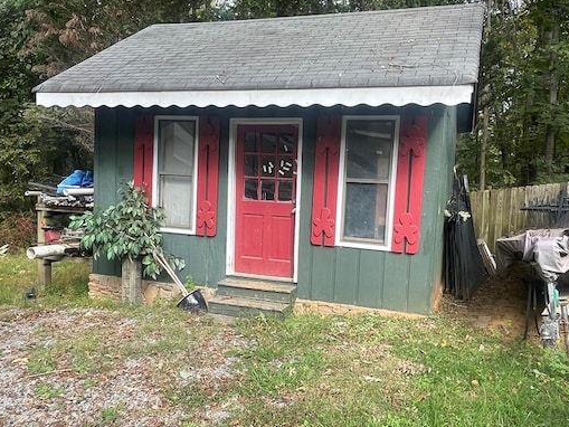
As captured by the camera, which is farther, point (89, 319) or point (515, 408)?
point (89, 319)

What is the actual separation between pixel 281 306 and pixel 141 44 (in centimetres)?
449

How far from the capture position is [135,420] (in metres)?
3.23

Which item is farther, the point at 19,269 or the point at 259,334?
the point at 19,269

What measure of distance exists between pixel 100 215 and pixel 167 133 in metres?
1.29

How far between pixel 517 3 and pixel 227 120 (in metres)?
11.0

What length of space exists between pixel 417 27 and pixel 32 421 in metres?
5.69

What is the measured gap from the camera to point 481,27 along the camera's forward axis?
5769mm

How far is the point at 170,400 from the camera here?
3.47 metres

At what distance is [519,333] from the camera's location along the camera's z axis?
474 cm

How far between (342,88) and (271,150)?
141 cm

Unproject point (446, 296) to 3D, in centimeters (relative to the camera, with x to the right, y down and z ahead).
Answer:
(211, 108, 604)

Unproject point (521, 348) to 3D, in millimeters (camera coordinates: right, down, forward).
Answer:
(2189, 1243, 4268)

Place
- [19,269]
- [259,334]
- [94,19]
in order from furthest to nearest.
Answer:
[94,19] > [19,269] > [259,334]

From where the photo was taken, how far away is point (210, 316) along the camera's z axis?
206 inches

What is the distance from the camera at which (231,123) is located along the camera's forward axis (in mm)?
5605

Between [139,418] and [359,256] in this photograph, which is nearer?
[139,418]

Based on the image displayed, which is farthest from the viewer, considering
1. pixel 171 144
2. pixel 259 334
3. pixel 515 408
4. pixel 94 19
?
pixel 94 19

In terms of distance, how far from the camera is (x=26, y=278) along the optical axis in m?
7.60

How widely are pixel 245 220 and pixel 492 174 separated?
33.4ft

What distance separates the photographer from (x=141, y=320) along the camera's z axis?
17.2 ft

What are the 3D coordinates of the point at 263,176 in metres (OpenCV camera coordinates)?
(-0.25, -0.45, 5.62)

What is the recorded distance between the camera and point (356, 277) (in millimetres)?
5208
